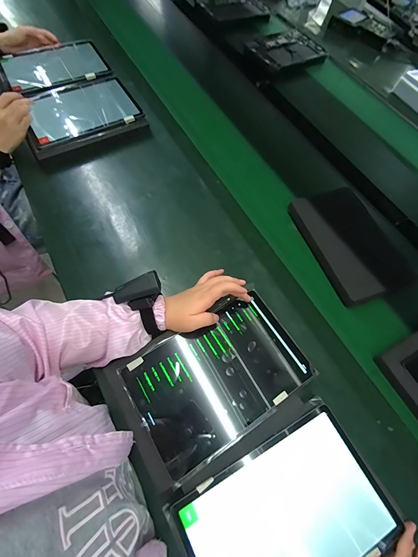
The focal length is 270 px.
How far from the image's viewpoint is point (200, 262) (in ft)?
1.781

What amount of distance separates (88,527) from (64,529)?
0.026 meters

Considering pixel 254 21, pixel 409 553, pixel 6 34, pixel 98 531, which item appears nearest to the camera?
pixel 98 531

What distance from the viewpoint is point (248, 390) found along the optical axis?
0.410 metres

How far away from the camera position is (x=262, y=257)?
1.806 ft

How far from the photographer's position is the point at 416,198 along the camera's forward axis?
0.981m

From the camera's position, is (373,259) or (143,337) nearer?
(143,337)

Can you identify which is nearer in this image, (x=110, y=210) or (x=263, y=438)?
(x=263, y=438)

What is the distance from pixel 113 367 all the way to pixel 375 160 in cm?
109.1

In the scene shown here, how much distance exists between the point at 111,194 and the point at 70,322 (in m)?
0.315

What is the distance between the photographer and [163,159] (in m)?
0.618

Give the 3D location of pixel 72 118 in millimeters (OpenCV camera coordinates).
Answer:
(-317, -371, 629)

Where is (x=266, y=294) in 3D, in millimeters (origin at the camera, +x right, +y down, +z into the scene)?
(104, 30, 494)

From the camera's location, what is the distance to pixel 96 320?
0.403 m

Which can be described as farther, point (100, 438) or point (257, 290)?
point (257, 290)

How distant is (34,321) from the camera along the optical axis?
359 millimetres

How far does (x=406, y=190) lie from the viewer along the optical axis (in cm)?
98.9

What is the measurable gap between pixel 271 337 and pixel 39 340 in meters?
0.338

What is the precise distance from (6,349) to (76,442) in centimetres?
13.2

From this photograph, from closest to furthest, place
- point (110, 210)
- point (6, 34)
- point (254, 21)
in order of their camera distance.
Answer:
point (110, 210) < point (6, 34) < point (254, 21)

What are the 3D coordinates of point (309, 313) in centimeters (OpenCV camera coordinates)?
(18.7, 6.5, 51.1)

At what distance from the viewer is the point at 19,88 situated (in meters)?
0.642

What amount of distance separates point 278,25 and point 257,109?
1.361ft
